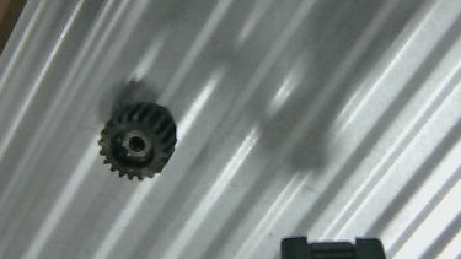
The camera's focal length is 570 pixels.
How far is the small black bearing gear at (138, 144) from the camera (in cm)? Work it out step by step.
Actual size ≈ 2.2 cm
Opposite edges: (138, 103), (138, 178)
Apparent size = 178 - 103 = 75 px
Depth = focal length × actual size / apparent size = 570 × 2.2 / 75 = 16.7 cm
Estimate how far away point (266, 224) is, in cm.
18.4
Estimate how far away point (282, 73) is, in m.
0.169
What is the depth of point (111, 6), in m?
0.165
